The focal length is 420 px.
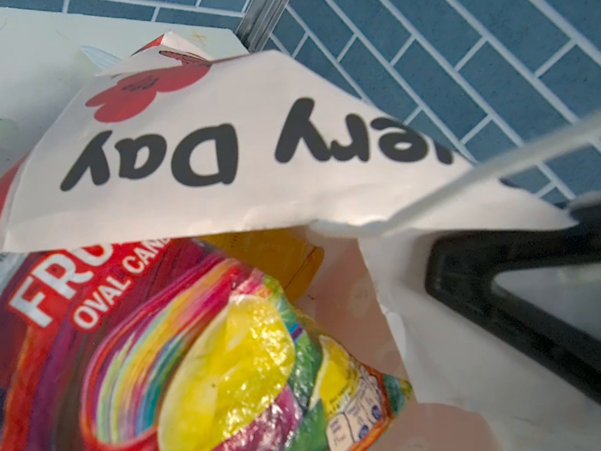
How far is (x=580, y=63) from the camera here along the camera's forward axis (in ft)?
1.68

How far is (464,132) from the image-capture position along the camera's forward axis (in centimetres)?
57.0

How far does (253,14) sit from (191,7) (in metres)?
0.12

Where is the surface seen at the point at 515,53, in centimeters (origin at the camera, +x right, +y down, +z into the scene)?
(20.3, -15.6, 53.6)

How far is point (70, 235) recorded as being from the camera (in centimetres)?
8.9

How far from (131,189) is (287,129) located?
0.04m

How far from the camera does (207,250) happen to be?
10.2 cm

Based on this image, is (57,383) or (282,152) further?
(282,152)

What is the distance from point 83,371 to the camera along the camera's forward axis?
7.5cm

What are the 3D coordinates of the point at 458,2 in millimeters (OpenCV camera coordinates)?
(155, -217, 557)

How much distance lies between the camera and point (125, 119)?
0.12m

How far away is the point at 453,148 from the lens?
0.58 m

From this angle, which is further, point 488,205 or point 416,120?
point 416,120

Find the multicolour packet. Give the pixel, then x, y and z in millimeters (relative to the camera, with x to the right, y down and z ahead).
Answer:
(117, 377), at (-36, 28, 74)

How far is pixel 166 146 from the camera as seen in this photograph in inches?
4.25

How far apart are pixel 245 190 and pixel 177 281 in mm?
25

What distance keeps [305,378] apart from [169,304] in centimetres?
3.6

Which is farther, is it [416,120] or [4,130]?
[416,120]
